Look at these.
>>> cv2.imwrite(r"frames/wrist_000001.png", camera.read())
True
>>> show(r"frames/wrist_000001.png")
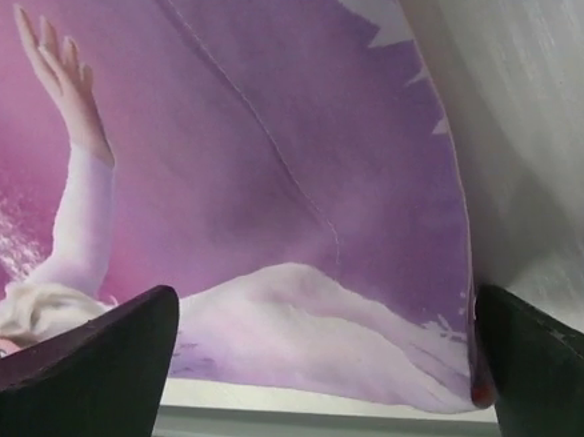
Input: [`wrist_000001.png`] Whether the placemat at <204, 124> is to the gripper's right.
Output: No.
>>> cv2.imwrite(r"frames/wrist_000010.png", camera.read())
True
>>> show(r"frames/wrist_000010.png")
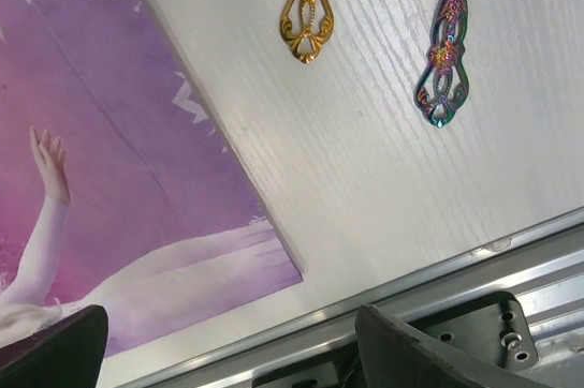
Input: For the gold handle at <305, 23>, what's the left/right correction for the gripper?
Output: Right: 3.5 centimetres.
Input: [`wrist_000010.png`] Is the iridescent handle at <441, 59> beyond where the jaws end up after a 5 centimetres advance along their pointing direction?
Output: Yes.
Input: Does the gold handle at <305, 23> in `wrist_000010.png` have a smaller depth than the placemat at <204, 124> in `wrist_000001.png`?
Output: No.
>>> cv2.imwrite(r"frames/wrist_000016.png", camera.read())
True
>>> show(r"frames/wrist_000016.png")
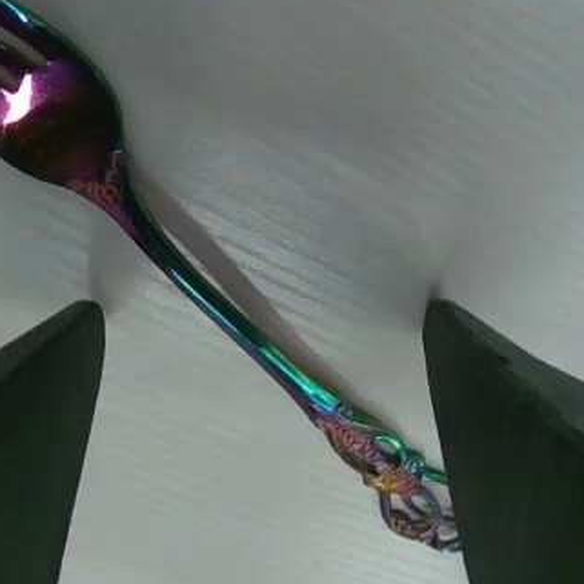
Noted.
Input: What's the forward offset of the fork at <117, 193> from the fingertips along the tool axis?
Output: 0.7 centimetres.
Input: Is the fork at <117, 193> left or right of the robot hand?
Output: Left.
